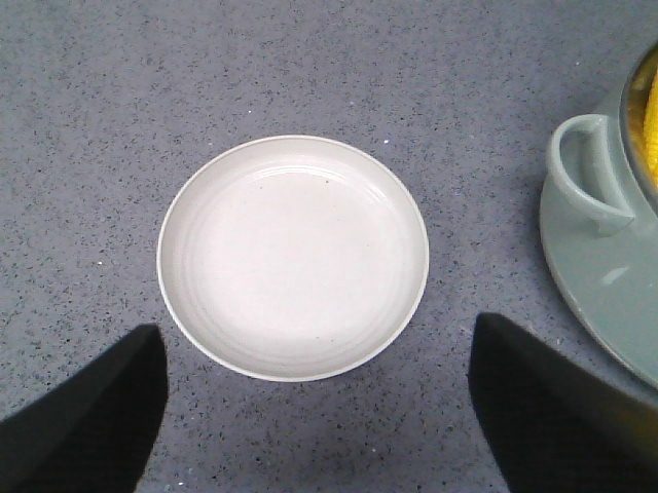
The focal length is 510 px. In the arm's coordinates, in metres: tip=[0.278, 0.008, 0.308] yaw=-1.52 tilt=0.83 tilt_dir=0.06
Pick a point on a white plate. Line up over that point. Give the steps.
White plate: pixel (293, 258)
Where the gripper would land: (309, 433)
Error right in the picture ≈ -0.014 m
Error up in the picture ≈ 0.121 m
Picture right, in the arm's axes = (cos(yaw), sin(yaw)) = (cos(-1.52), sin(-1.52)) = (0.051, -0.999)
Picture up, in the arm's axes = (-sin(yaw), cos(yaw)) = (0.999, 0.051)
Move = error right · picture right + error up · picture up = -0.014 · (0.051, -0.999) + 0.121 · (0.999, 0.051) = (0.120, 0.020) m
Target = tip + move = (0.278, 0.008) + (0.120, 0.020) = (0.398, 0.028) m
Distance to move = √(0.120² + 0.020²) = 0.122 m
Lined up already (within 0.02 m)? 0.122 ≥ 0.02, so no
